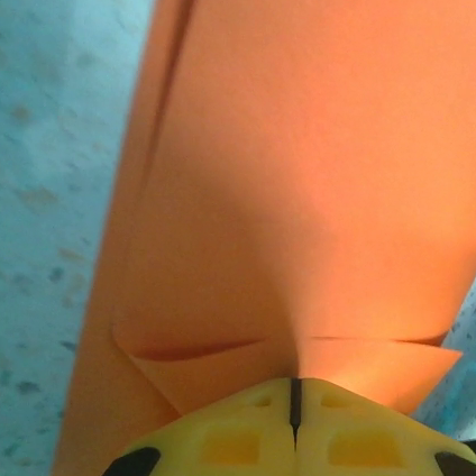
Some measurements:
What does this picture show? A yellow gripper is up close to a folded orange sheet that looks like paper, lying over a pale bluish speckled surface.
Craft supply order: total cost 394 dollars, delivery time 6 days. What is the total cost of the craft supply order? The total cost is 394 dollars.
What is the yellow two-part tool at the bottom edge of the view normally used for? It is a gripper, normally used for grasping and holding objects.
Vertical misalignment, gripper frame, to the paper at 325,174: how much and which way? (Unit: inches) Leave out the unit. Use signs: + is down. -1.9
